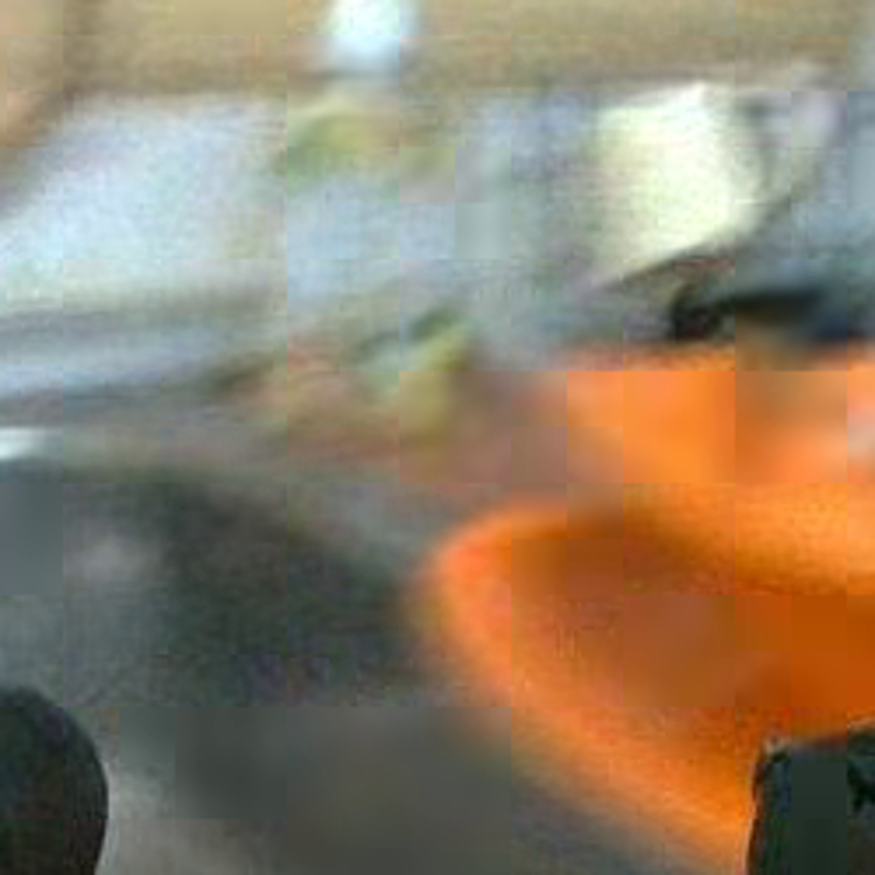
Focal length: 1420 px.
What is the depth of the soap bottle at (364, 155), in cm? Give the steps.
Actual size ≈ 6.5 cm
Edge pixels: (274, 153), (456, 159)
Size in pixels = √((456 − 274)² + (159 − 153)²) = 182 px
Depth = focal length × actual size ÷ size in pixels = 1420 × 6.5 ÷ 182 = 50.7 cm
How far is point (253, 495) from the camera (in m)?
0.47
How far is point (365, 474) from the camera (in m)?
0.50
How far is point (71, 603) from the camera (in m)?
0.52
